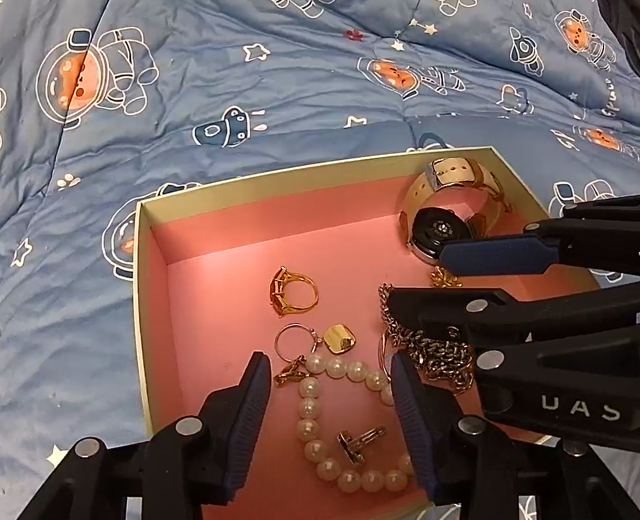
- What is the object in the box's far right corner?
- a watch with a tan strap
- Can you tell me whether the cream strap at (423, 189) or point (370, 466) is closer to the camera?
- Point (370, 466) is closest.
- What's the camera's distance to the blue astronaut-print quilt at (276, 51) in millimetres?
- Its depth is about 292 millimeters.
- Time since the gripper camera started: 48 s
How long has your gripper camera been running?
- It has been running for 48 seconds.
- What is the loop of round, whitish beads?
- It is a pearl-like beaded bracelet.
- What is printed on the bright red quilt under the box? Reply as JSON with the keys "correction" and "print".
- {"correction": "the quilt is blue, not red", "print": "cartoon astronauts and stars"}
- Which one's nearer, the small gold charm at (341, 339) or the pink-lined box at (146, 283)?
- The pink-lined box is the nearer one.
